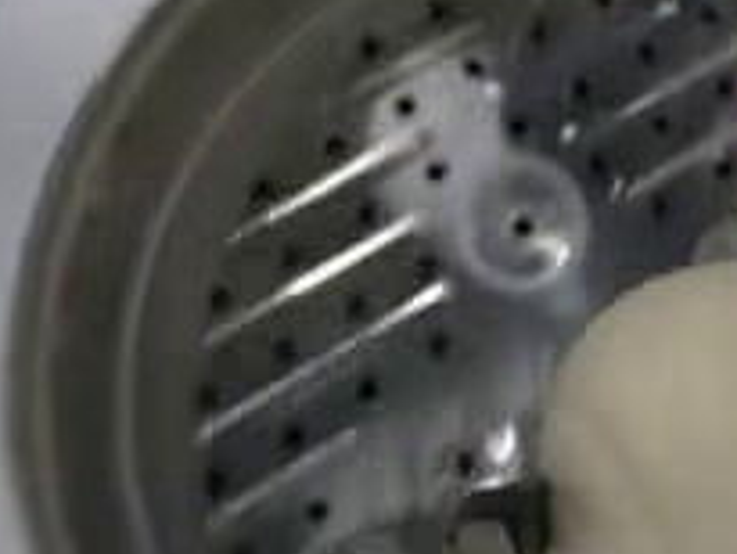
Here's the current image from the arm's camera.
Comparing the spot at column 59, row 365 with the spot at column 526, row 217, the object at greater depth is the spot at column 526, row 217.
The depth of the spot at column 106, row 487 is 34.7cm.
The distance separating the spot at column 106, row 487 and the spot at column 577, row 250 is roughly 14.8cm.
The spot at column 379, row 303 sits 37.3cm from the camera.
